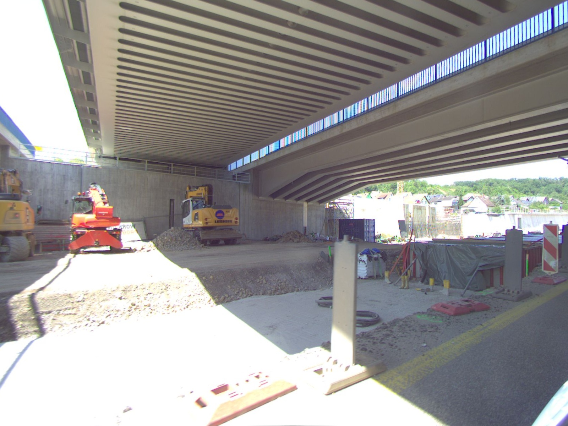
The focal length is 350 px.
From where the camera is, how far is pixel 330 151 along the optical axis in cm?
2526

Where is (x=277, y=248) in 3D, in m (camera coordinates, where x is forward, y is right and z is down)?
(20.59, -0.35, 2.00)

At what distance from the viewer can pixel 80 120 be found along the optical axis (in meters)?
24.0

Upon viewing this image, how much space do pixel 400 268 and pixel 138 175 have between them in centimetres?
2271

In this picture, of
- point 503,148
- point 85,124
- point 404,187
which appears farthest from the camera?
point 404,187

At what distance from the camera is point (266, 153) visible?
3244 centimetres

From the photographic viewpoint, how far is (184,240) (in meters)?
19.3

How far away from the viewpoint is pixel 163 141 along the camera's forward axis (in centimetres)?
2511

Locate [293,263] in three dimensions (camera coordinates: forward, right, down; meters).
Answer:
(12.79, 0.35, 1.75)

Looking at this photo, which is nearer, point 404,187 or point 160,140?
point 160,140

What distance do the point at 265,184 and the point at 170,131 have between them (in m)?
15.0

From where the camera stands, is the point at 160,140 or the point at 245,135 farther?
the point at 160,140

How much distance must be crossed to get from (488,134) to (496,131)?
385mm

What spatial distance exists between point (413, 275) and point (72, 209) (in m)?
17.1

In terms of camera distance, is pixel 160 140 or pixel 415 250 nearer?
pixel 415 250

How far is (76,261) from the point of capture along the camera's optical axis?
48.8 ft

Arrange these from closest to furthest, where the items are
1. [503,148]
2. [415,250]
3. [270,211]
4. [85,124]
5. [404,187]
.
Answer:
[415,250], [503,148], [85,124], [270,211], [404,187]

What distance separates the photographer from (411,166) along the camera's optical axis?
2463cm

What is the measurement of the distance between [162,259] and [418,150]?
14.7 m

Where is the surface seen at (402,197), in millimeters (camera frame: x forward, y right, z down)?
(73869, 25076, -3186)

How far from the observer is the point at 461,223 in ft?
222

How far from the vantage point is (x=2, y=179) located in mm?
16065

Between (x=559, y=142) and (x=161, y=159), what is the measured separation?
2977 centimetres
